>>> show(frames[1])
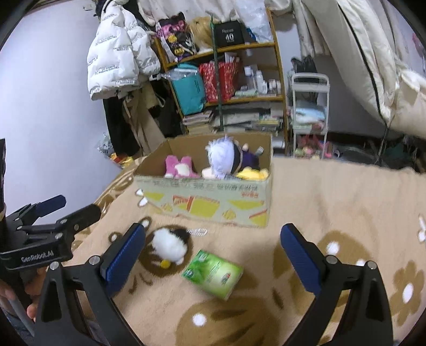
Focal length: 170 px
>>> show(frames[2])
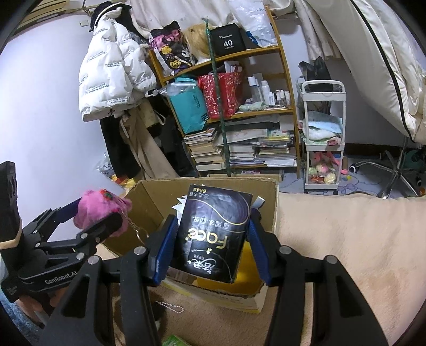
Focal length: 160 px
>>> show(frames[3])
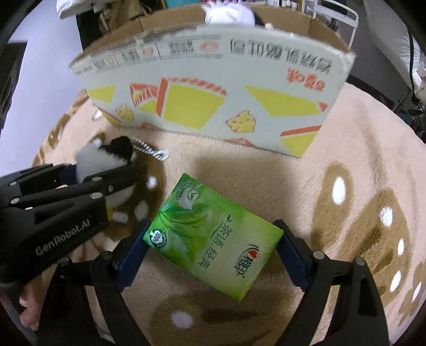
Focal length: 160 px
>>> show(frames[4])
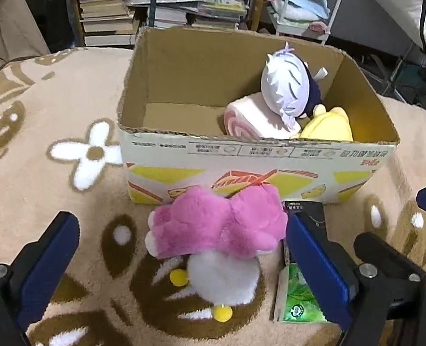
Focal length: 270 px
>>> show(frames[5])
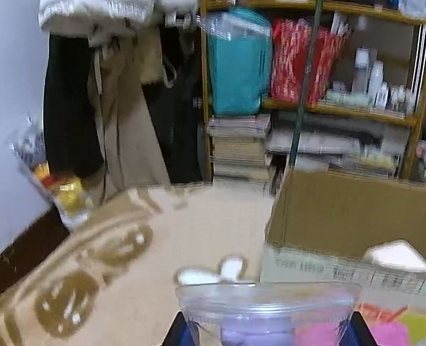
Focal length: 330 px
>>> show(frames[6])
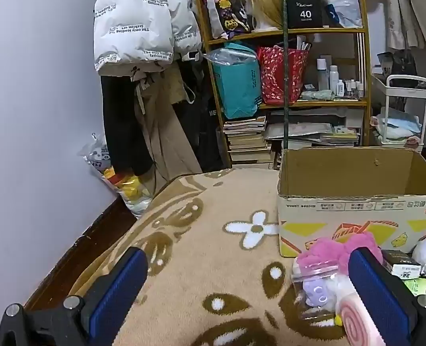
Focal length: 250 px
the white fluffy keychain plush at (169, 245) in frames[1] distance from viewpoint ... 24.9cm
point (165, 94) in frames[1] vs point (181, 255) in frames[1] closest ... point (181, 255) in frames[1]
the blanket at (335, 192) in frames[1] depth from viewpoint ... 28.1cm
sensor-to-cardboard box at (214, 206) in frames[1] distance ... 27.1cm
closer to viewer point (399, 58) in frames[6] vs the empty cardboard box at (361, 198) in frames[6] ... the empty cardboard box at (361, 198) in frames[6]
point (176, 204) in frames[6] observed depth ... 55.1cm
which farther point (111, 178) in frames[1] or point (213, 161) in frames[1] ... point (111, 178) in frames[1]
